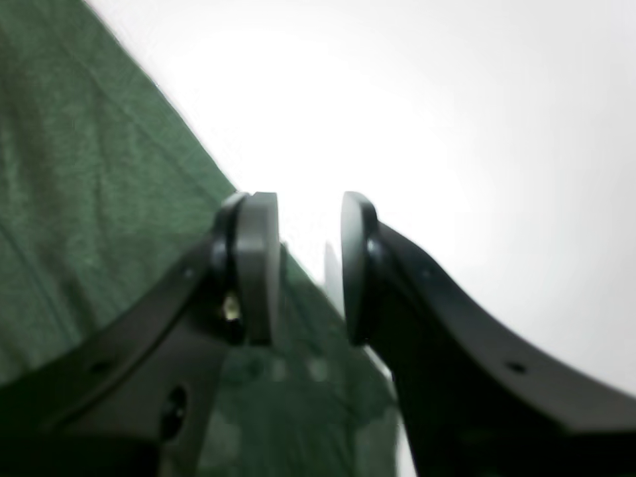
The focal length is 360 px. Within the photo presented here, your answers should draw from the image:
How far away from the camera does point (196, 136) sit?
20.3 cm

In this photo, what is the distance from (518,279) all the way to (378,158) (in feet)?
0.389

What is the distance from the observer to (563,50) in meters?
0.235

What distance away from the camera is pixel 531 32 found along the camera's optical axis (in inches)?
9.14

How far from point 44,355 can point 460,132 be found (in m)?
0.265

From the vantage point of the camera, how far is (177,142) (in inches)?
7.88

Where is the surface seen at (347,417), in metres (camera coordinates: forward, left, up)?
(0.210, -0.017, -0.104)

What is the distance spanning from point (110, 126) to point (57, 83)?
0.035 meters

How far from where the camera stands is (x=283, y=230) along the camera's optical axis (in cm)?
20.8

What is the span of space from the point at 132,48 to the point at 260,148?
0.087 metres

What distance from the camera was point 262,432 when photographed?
0.205 metres

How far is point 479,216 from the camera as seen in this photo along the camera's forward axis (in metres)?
0.225

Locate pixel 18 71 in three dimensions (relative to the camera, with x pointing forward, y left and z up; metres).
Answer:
(0.190, 0.155, 0.087)

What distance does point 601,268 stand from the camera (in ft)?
0.776

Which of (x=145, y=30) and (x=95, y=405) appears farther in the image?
(x=145, y=30)

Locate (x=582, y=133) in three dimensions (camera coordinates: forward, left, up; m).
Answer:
(0.236, -0.176, 0.070)

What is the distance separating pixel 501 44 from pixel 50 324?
31.0cm

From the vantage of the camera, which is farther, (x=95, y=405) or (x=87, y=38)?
(x=87, y=38)

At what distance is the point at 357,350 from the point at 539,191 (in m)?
0.155

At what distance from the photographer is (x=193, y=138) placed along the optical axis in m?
0.202
